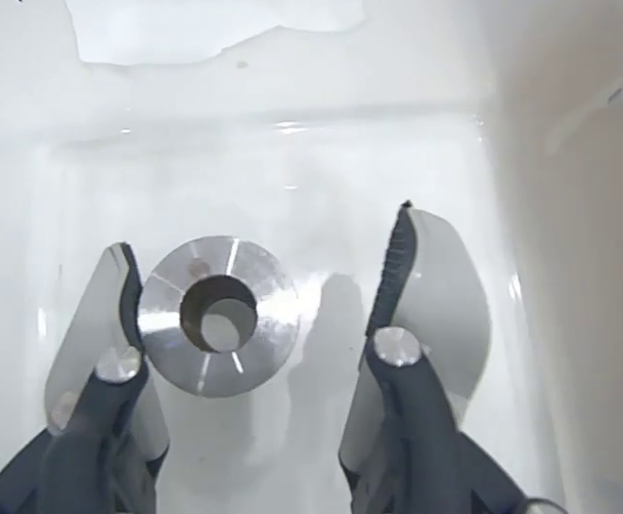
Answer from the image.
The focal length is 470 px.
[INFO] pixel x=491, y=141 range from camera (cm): 18.0
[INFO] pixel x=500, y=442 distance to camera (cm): 16.2
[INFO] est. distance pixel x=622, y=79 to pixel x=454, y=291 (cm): 7.8
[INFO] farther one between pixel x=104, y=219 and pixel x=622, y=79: pixel x=104, y=219
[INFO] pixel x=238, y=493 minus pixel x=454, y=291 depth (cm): 4.8
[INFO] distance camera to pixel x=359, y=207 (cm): 17.2
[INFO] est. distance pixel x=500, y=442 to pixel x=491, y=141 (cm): 10.9
